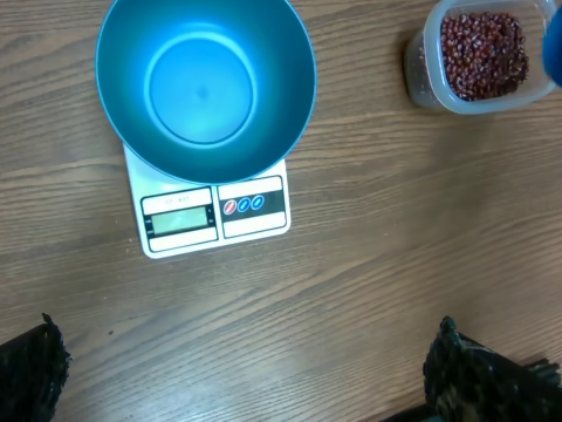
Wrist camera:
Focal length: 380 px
Image-frame direction for moving the white scale at pixel (196, 217) into line with the gripper: left or right? Answer: Right.
gripper too close to the blue bowl at pixel (206, 63). which way should it move sideways, left or right? Answer: Right.
Moving the white scale at pixel (196, 217) toward the blue bowl at pixel (206, 63): up or down, as seen in the picture? Answer: Up.
